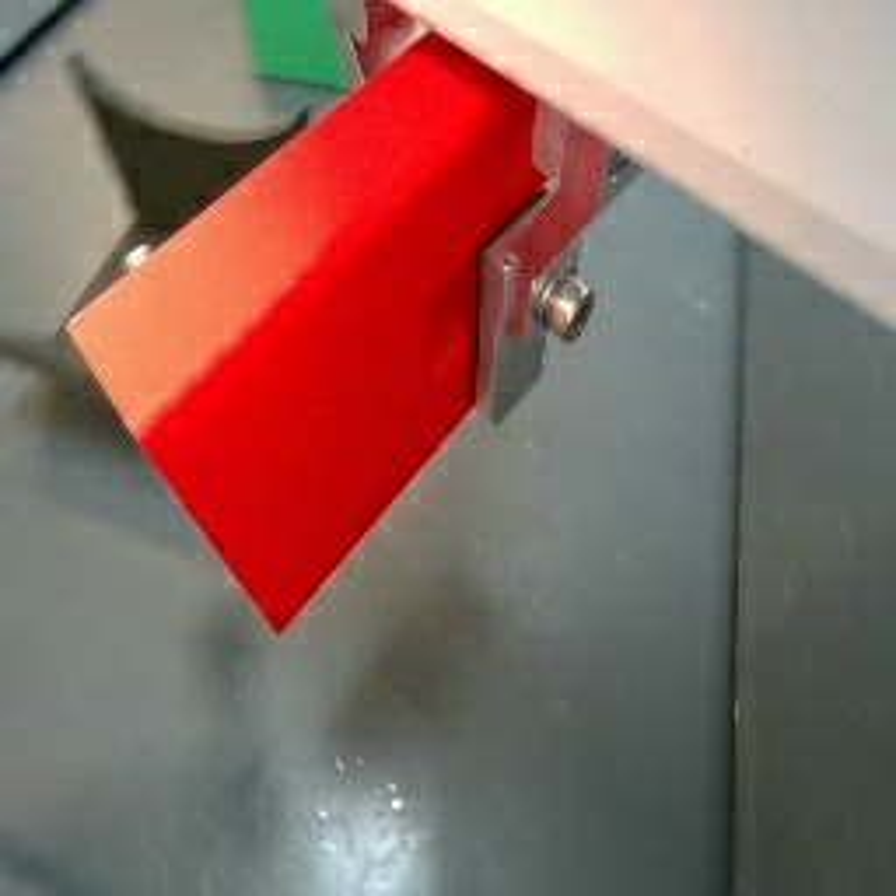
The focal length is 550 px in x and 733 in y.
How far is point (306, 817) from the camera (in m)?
0.186
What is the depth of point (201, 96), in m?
0.368
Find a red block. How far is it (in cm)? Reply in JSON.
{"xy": [299, 351], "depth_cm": 9.5}
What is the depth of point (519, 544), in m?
0.228
